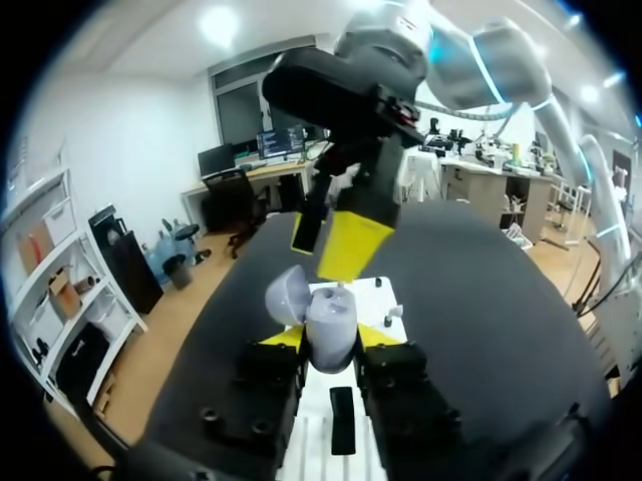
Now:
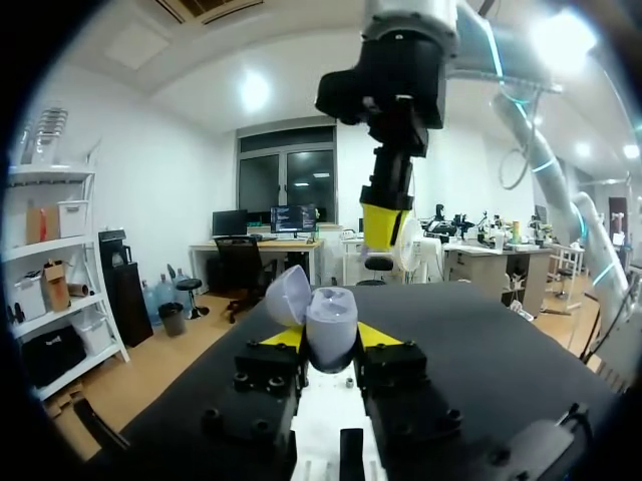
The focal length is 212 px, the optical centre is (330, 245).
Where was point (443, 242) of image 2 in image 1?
[440, 156]
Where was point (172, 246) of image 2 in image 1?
[162, 199]
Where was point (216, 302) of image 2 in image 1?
[216, 241]
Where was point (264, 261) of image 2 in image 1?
[256, 189]
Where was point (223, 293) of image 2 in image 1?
[221, 230]
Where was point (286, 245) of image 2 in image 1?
[277, 169]
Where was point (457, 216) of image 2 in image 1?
[453, 131]
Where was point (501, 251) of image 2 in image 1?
[500, 171]
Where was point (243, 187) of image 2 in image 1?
[224, 121]
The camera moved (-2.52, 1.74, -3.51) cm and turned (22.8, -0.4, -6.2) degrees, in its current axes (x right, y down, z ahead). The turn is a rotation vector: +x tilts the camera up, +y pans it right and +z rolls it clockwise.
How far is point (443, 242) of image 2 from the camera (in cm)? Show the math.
Match in image 1: (440, 156)
Lens distortion: too large to triangulate
Estimated depth ≈ 166.7 cm
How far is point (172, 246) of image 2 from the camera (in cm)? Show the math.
Match in image 1: (162, 199)
Lens distortion: too large to triangulate
Estimated depth ≈ 202.1 cm
